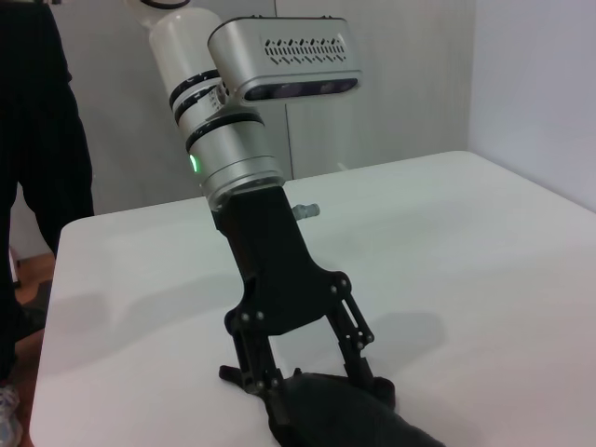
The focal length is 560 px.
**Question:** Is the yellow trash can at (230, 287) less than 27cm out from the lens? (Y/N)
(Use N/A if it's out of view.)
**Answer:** N/A

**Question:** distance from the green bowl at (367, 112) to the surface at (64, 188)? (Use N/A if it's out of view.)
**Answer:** N/A

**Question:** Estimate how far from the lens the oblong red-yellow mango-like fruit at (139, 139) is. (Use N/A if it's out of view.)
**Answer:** N/A

